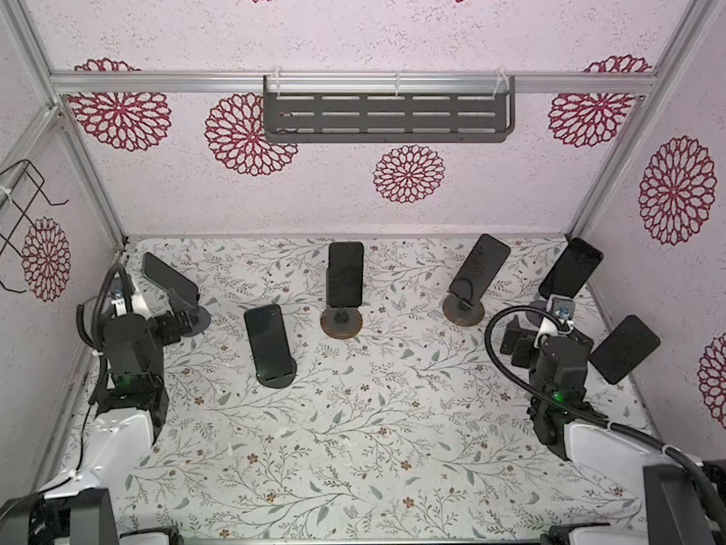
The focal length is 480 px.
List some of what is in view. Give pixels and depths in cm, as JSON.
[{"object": "black phone on wood-rim stand", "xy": [475, 276], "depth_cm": 102.3}, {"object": "black phone on centre stand", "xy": [344, 282], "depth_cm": 99.8}, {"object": "dark grey round stand", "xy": [278, 373], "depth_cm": 93.3}, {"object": "centre wood-rim phone stand", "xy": [339, 323], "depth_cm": 106.3}]
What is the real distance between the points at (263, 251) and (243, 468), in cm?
54.3
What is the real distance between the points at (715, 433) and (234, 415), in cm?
86.7
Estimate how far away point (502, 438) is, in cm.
90.5
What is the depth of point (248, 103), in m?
1.004
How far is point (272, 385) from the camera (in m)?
0.963
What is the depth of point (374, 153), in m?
1.106
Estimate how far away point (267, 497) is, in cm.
83.9
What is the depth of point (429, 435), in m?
0.913
